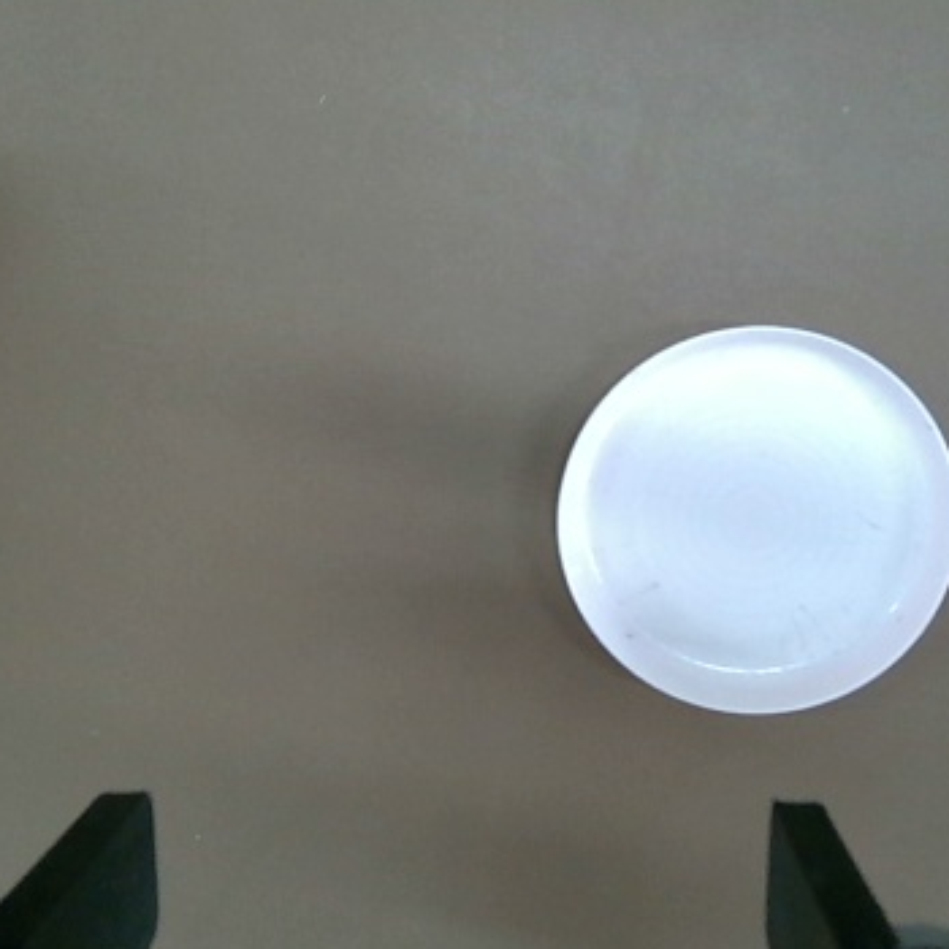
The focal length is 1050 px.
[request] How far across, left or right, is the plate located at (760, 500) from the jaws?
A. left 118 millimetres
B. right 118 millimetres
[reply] B
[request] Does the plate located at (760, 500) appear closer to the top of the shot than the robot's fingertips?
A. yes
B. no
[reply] A
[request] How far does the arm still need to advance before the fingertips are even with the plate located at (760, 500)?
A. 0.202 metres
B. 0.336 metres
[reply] B
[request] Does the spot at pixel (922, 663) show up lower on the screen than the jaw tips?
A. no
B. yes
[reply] A
